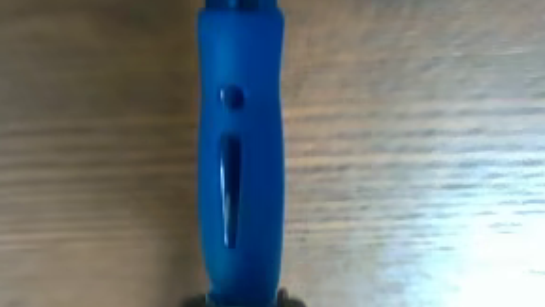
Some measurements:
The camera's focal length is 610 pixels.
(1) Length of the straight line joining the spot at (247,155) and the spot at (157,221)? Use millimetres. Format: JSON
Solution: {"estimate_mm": 37}
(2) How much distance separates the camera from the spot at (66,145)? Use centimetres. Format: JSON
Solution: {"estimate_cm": 10.9}
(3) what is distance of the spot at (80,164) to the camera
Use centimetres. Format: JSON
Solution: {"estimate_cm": 11.1}
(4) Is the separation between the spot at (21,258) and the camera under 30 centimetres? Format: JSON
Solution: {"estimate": true}
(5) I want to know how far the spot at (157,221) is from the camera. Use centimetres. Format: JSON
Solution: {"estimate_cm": 11.5}
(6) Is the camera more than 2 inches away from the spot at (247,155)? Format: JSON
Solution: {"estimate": true}
